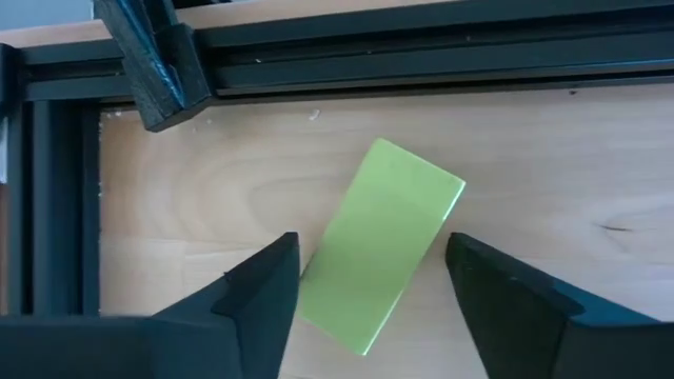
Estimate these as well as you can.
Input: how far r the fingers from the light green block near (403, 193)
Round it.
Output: 3 centimetres
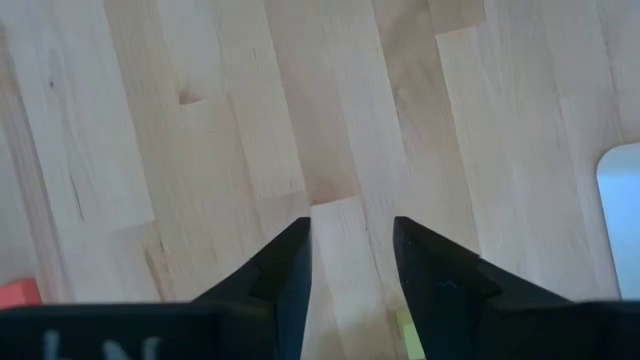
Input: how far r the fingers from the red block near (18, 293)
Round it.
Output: 35 centimetres
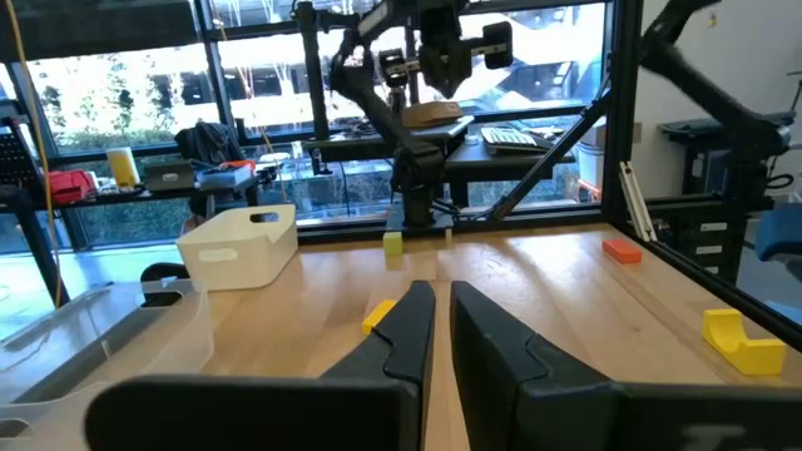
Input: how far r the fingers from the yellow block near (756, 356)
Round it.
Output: 38 centimetres
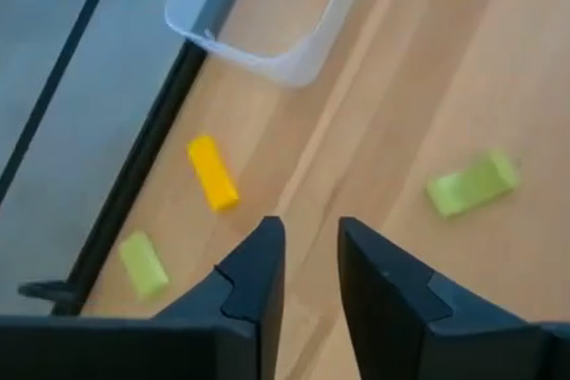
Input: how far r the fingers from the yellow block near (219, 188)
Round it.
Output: 30 centimetres
